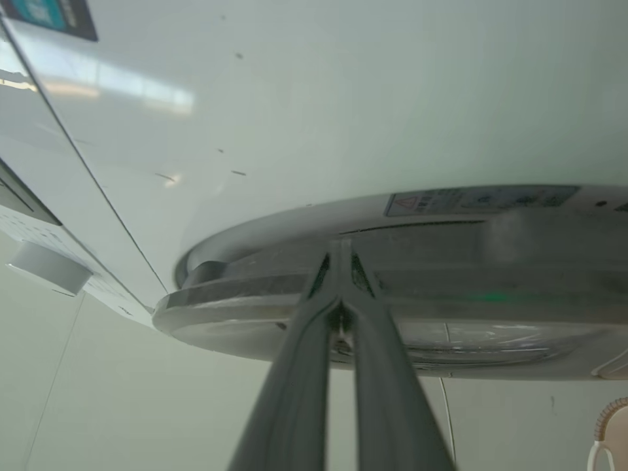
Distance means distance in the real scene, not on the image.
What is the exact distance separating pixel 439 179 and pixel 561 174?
4.4 cm

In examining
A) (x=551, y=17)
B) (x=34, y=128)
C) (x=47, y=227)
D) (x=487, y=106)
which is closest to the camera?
(x=551, y=17)

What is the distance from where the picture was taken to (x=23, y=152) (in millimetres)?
138

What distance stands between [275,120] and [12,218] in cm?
20.9

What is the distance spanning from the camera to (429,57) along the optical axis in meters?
0.080

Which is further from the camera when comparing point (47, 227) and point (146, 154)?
point (47, 227)

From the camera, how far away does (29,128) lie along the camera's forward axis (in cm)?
12.4

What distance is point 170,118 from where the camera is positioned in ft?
0.359

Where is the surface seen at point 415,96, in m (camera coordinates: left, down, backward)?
(-0.029, -0.040, -0.091)

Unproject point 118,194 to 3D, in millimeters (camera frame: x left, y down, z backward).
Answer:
(92, -19, -156)

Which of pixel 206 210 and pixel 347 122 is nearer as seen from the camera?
pixel 347 122

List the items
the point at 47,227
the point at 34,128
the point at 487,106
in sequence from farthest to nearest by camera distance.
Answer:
the point at 47,227
the point at 34,128
the point at 487,106

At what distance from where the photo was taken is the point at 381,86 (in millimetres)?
89

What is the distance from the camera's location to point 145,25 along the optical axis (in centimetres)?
8.3

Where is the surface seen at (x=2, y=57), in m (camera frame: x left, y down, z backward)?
(0.094, -0.053, -0.098)

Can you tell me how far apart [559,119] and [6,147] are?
0.687 feet

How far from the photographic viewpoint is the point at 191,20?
3.16 inches

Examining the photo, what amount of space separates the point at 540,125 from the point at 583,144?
0.019 m

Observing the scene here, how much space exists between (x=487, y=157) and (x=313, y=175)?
0.063 metres

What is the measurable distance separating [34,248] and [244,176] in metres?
0.233

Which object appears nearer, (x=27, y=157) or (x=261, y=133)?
(x=261, y=133)

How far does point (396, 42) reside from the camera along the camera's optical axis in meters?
0.078

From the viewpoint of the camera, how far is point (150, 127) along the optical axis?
0.374 ft
